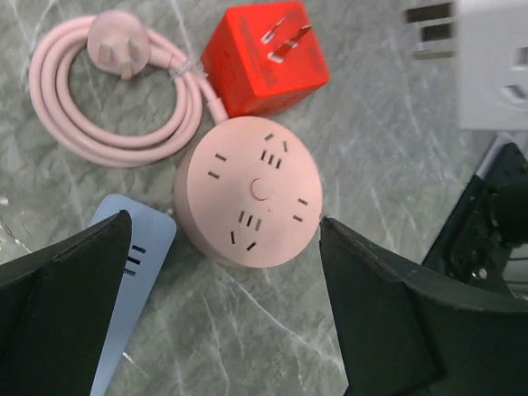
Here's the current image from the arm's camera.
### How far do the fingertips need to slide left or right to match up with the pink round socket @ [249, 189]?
12 mm to the right

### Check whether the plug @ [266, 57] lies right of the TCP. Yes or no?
yes

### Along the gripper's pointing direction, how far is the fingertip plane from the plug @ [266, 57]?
114 mm

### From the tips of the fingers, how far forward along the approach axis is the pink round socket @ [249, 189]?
59 mm

